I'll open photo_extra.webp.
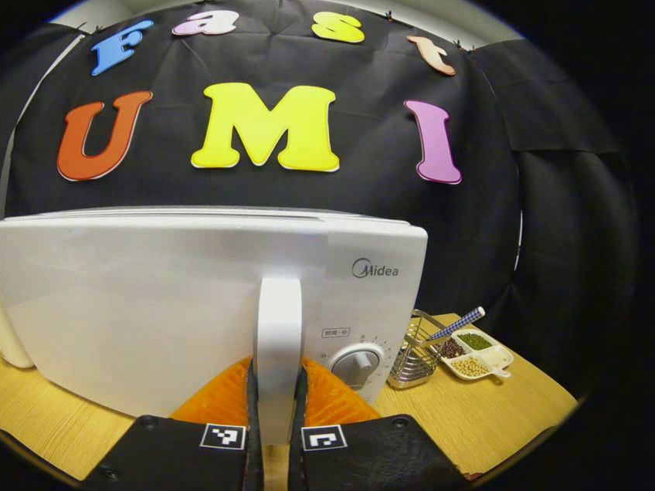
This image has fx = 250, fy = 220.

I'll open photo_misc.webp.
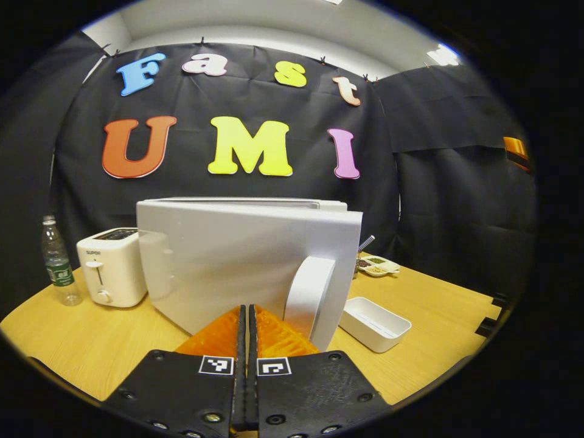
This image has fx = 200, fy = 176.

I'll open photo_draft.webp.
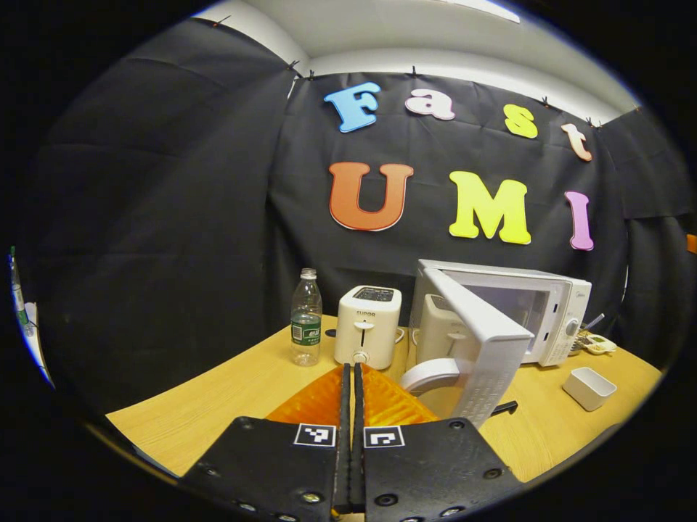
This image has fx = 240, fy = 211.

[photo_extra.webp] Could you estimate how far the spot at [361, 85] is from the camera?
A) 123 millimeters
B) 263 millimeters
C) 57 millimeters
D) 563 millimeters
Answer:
D
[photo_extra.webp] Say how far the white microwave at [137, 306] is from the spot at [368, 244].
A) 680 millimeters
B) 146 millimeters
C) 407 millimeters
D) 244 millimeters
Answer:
B
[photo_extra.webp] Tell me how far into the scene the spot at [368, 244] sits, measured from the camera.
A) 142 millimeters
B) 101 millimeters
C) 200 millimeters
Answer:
A
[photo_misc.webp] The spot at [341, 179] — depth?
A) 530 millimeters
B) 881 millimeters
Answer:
B
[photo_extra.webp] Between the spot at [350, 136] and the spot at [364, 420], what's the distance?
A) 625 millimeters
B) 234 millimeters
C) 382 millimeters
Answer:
A
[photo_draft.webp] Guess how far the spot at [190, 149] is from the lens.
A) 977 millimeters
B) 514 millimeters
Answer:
B
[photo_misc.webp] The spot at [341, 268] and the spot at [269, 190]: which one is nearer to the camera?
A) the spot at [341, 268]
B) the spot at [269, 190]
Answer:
A
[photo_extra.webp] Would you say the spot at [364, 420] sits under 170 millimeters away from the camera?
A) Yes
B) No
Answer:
A
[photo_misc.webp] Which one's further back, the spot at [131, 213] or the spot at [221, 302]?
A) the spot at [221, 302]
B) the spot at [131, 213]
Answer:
B
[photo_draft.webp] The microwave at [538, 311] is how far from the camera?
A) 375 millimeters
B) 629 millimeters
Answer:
A
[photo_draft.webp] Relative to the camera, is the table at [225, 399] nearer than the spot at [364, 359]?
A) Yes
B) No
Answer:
A
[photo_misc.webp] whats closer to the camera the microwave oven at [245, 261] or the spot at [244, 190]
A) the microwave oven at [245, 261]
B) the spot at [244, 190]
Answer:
A
